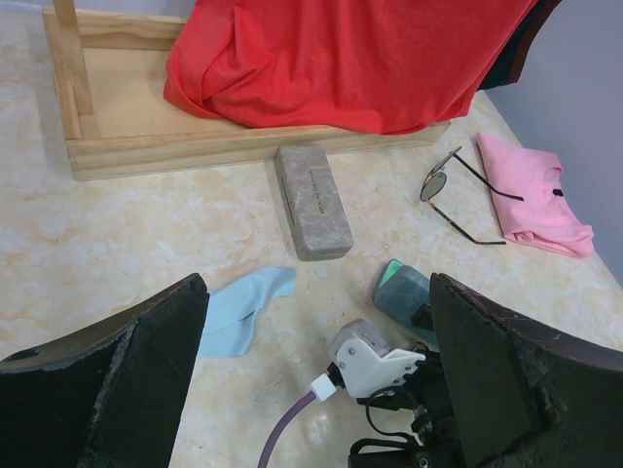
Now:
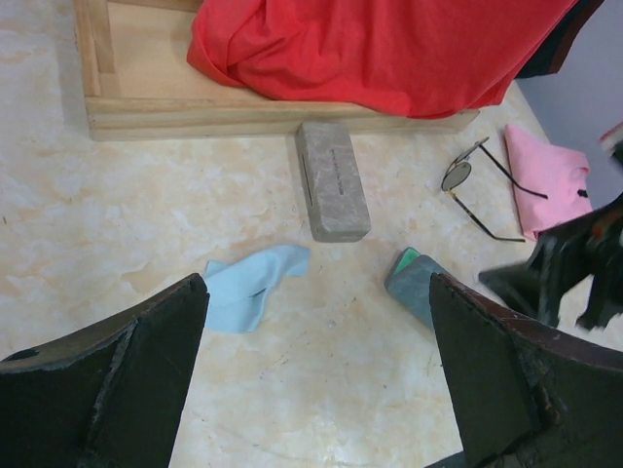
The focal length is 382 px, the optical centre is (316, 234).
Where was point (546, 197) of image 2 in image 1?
[522, 199]
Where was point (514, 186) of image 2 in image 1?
[491, 191]
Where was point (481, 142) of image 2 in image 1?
[455, 152]
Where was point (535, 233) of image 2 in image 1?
[515, 235]
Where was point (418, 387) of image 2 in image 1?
hidden
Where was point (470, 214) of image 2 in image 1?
[450, 221]
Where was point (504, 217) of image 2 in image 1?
[484, 222]
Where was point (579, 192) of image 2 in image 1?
[554, 191]
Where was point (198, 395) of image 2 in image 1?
[194, 423]
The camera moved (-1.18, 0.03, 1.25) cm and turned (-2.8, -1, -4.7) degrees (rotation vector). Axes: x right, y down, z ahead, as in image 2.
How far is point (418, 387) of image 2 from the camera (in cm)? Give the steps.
Match in image 1: hidden, so can't triangulate
Estimated depth ≈ 43.0 cm
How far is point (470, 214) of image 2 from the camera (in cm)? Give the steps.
Match in image 1: (450, 221)
Lens distortion: small
Corrected for the turn = (450, 221) rotated by (2.8, 1, 4.7) degrees = (459, 214)
Shift in x = 459 - 470 = -11 px
Pixels from centre = 459 - 316 = 143 px
Depth = (focal length · move right - pixels from centre · move ahead) / shift = (382 · (-1.18) - 143 · 1.25) / (-11) = (-450.76 - 178.75) / (-11) = -629.51 / (-11) = 57.2 cm
